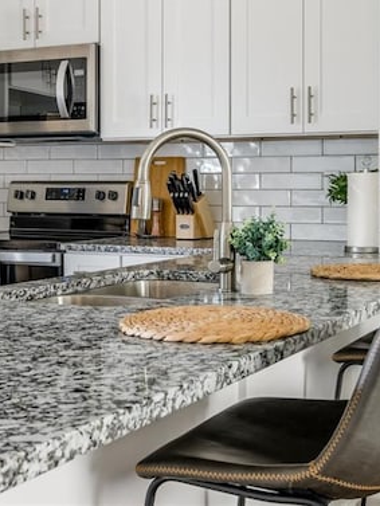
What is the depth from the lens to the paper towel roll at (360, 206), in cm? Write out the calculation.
Edges: (363, 170), (362, 253)
Physical size parallel to the image plane: about 33.1 cm
Apparent size = sqrt((363 - 362)^2 + (253 - 170)^2) = 83 px
Focal length: about 840 px
Distance from the camera = focal length * physical size / apparent size = 840 * 33.1 / 83 = 335.0 cm
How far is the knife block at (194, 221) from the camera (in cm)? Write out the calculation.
Edges: (201, 195), (201, 239)
Physical size parallel to the image plane: about 20.8 cm
Apparent size = 239 - 195 = 44 px
Distance from the camera = focal length * physical size / apparent size = 840 * 20.8 / 44 = 397.1 cm
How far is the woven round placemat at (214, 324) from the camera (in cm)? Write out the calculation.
Edges: (118, 324), (309, 324)
Physical size parallel to the image plane: about 32.6 cm
Apparent size = 309 - 118 = 191 px
Distance from the camera = focal length * physical size / apparent size = 840 * 32.6 / 191 = 143.4 cm
